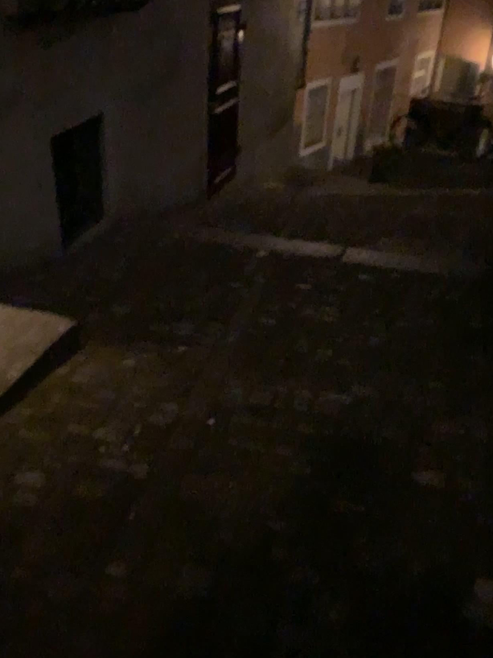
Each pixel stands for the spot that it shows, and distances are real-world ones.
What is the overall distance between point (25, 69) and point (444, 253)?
3065 mm

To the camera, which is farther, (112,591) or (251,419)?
(251,419)

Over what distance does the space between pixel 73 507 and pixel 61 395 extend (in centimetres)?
60

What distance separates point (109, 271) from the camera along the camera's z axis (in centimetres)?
369

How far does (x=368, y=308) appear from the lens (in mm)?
3452

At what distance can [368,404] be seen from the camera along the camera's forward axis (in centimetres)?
245

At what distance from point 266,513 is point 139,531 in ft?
1.18

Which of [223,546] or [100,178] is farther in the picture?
[100,178]

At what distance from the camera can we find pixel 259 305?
339cm

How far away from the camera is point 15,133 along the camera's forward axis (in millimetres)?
3157

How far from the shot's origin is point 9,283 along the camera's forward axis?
3251mm

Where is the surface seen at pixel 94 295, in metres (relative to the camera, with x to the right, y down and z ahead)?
(-0.79, -0.17, 3.30)

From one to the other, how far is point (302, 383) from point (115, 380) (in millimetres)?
743

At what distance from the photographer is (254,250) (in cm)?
437

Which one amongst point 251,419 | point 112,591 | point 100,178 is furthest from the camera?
point 100,178

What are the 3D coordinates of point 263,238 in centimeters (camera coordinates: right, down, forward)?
(12, -67, 465)

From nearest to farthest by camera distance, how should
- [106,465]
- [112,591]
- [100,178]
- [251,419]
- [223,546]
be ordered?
1. [112,591]
2. [223,546]
3. [106,465]
4. [251,419]
5. [100,178]

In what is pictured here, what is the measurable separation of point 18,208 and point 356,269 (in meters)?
2.12

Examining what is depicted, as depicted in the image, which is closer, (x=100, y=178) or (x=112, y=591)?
(x=112, y=591)

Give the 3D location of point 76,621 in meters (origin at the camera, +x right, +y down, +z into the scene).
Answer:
(-0.38, 0.66, 1.45)

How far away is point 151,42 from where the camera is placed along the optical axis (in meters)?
4.67

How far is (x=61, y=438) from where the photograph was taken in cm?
207

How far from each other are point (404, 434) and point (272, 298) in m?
1.40
